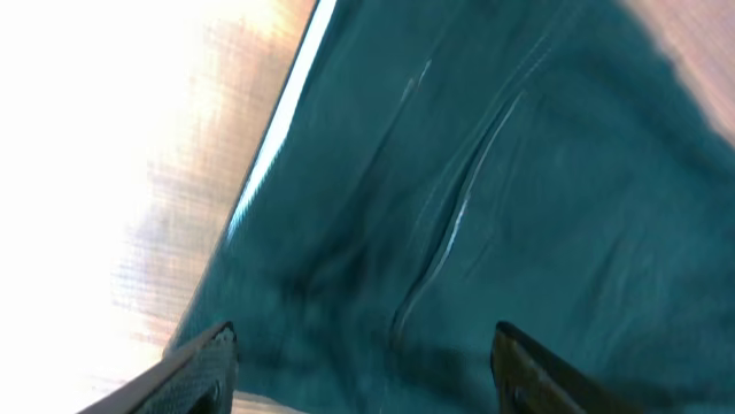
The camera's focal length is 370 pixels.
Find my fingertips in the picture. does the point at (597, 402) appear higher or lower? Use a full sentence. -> In the picture, the point at (597, 402) appears lower than the fingertips.
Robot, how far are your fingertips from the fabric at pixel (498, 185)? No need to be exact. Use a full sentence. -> From the end effector fingertips to the fabric at pixel (498, 185) it is 14 centimeters.
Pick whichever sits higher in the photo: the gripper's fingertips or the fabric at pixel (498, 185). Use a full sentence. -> The fabric at pixel (498, 185) is higher in the photo.
